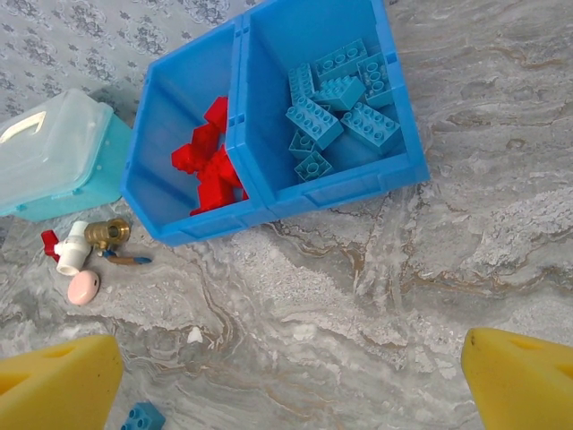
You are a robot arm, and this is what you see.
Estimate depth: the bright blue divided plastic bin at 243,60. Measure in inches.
About 14.5in.

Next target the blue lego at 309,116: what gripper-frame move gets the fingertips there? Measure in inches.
Right by 0.9in / up by 0.2in / forward by 12.7in.

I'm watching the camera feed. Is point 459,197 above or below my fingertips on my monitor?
Above.

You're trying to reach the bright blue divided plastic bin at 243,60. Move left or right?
Left.

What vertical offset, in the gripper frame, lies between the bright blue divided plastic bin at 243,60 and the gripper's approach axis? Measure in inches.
Up by 2.5in.

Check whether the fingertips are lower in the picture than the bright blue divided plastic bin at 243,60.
Yes.

